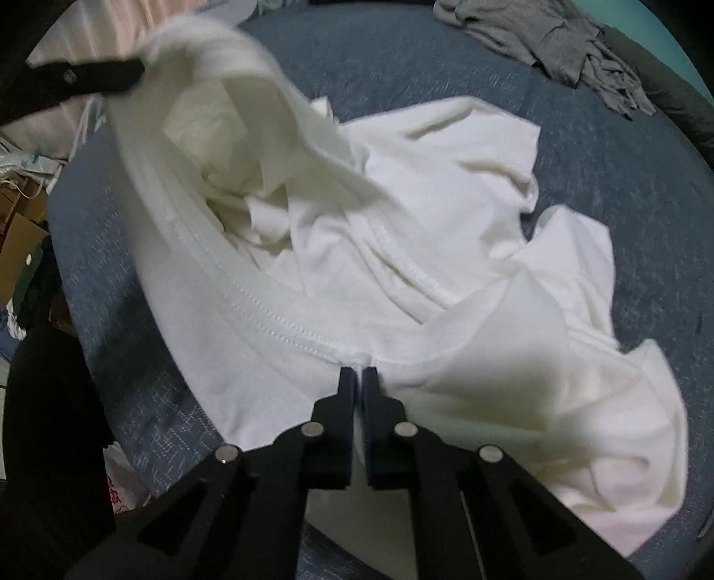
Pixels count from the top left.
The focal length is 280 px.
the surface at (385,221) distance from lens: 13.2 cm
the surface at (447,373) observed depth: 9.0 cm
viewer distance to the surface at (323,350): 11.4 cm
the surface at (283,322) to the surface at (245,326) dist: 1.9 cm
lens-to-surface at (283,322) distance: 11.8 cm
